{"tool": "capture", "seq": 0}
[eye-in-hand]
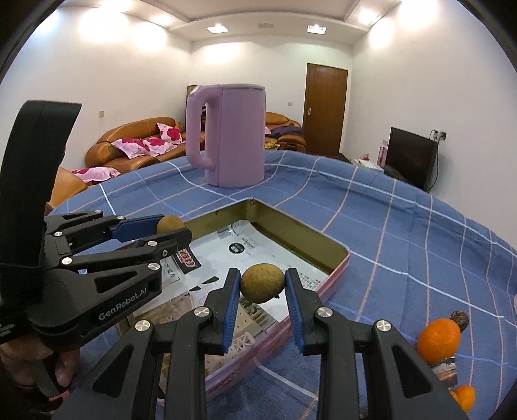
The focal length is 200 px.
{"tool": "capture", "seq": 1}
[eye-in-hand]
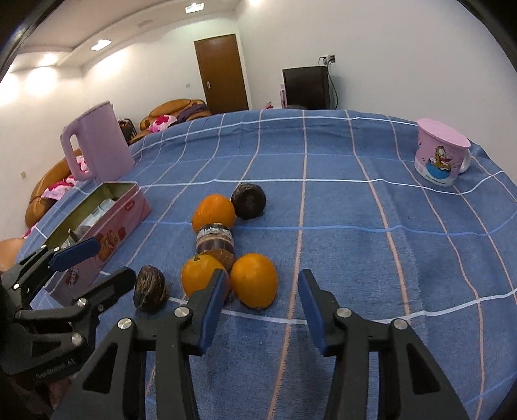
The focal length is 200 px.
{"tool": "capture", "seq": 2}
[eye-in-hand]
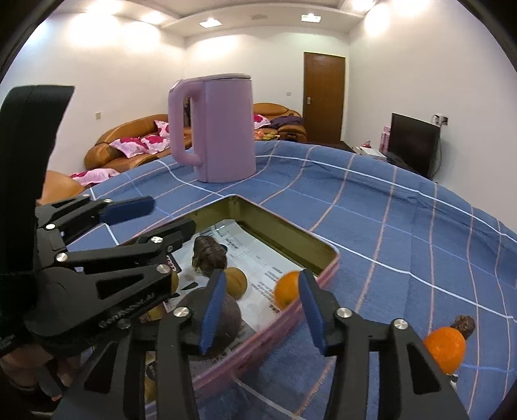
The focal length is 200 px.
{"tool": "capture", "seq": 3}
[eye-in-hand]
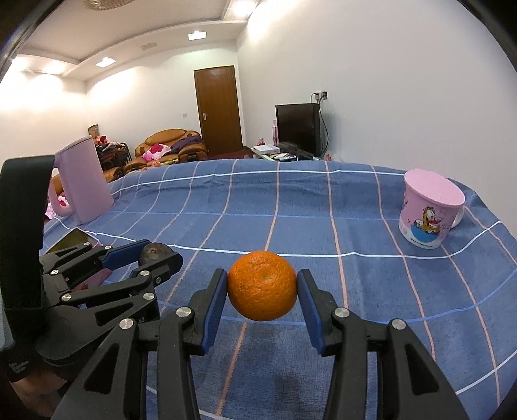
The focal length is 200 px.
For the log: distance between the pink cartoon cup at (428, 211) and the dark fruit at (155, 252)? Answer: Approximately 0.31m
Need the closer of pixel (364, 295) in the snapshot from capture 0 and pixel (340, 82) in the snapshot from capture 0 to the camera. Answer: Pixel (364, 295) in the snapshot from capture 0
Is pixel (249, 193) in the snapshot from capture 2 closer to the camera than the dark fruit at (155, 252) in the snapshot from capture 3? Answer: Nope
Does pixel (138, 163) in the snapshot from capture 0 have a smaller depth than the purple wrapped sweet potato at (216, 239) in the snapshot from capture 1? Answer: Nope
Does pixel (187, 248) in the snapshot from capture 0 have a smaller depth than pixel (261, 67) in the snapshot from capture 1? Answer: Yep
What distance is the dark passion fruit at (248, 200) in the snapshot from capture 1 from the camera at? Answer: Approximately 0.20m
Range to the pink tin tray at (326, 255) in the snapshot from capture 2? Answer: Approximately 0.17m
